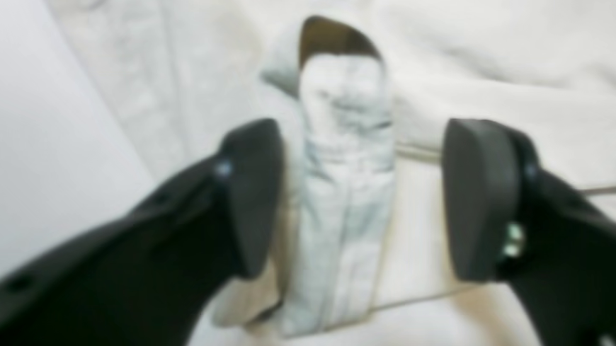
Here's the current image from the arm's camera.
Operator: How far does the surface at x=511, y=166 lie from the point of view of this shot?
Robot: 3.1 inches.
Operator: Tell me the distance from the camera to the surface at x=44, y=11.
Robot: 5.5 inches.
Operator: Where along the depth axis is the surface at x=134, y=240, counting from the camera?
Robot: 2.8 inches.
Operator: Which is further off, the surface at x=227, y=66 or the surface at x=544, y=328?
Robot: The surface at x=227, y=66.
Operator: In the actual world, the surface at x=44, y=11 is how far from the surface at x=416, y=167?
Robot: 5.5 inches.
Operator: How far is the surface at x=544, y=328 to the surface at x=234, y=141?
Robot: 3.2 inches.
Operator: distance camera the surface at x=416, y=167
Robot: 5.8 inches.
